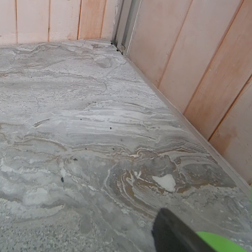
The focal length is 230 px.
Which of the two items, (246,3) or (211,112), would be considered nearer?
(246,3)

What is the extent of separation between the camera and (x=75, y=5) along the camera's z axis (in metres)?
0.444

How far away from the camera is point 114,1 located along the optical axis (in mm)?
482

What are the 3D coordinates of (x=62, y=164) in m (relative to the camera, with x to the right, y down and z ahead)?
(-0.066, 0.039, 0.240)

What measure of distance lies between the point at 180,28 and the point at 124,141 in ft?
0.737

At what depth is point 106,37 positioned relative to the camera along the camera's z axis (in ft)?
1.726

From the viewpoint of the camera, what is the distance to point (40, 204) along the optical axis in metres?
0.204

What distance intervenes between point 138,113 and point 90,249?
178mm

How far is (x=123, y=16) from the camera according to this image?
483 mm

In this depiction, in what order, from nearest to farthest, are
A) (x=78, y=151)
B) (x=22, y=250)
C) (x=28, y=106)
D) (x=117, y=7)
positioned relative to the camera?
(x=22, y=250), (x=78, y=151), (x=28, y=106), (x=117, y=7)

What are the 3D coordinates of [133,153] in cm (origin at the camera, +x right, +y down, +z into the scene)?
(0.5, 2.9, 27.9)

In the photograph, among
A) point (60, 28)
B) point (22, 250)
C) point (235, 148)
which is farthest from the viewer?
point (60, 28)

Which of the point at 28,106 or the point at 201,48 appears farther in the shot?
the point at 201,48

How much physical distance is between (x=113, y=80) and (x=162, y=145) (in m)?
0.127

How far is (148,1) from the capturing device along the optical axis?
45.6 cm

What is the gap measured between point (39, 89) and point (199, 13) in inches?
10.17

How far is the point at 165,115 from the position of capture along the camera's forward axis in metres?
0.340

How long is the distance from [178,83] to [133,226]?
27.5 cm

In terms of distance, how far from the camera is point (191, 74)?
16.15 inches

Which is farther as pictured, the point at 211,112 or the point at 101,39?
the point at 101,39

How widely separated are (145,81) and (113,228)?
0.238m

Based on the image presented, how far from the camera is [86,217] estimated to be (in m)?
0.211

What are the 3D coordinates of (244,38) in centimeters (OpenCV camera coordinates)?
(13.6, -10.3, 33.7)
